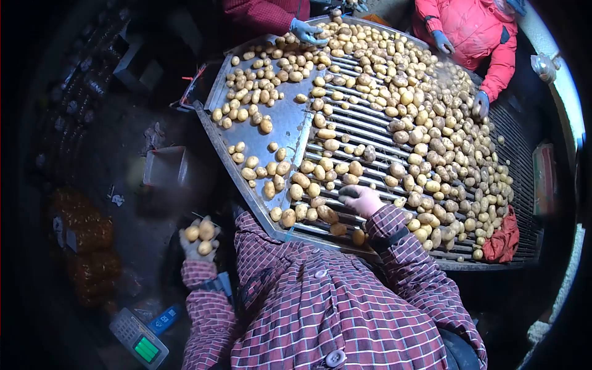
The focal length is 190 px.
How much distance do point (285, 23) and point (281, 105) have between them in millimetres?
309

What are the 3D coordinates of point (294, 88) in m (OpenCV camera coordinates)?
(-0.028, -0.340, 0.634)

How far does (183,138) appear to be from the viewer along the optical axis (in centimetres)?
133.0

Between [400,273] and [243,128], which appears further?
[243,128]

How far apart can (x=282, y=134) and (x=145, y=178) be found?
2.492ft

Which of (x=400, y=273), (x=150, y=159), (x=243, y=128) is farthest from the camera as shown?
(x=150, y=159)

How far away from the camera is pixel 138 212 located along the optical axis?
126.3 cm

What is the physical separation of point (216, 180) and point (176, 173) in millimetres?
388

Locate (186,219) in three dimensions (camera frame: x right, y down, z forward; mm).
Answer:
(-463, 155, 649)

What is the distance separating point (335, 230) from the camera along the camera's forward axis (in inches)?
20.82

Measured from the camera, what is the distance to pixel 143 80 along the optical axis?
1.18 m

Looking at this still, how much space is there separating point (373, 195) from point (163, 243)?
5.530ft

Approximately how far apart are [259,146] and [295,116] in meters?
0.16

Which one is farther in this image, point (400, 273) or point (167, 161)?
point (167, 161)

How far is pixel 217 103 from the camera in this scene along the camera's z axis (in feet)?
2.08

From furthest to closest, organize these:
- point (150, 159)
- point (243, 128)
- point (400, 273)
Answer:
1. point (150, 159)
2. point (243, 128)
3. point (400, 273)

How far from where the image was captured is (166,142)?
4.293 feet

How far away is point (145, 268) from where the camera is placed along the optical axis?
1177mm

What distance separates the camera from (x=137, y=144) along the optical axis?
1252 mm

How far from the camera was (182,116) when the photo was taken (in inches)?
53.40

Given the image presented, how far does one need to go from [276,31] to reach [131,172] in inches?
66.27

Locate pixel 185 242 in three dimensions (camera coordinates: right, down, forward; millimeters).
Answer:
(-306, 160, 412)
